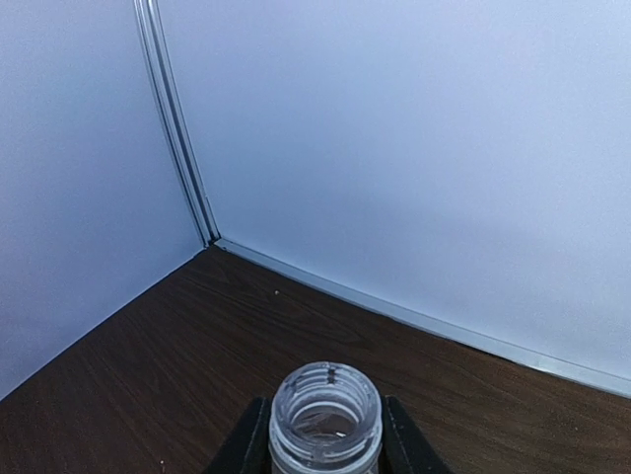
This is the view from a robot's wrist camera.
(1) Please say distance from gripper finger tip until the bottle seen at column 325, row 422. I need it in inches. Answer in a sentence.
Solution: The bottle seen at column 325, row 422 lies roughly 0.5 inches from the fingertips.
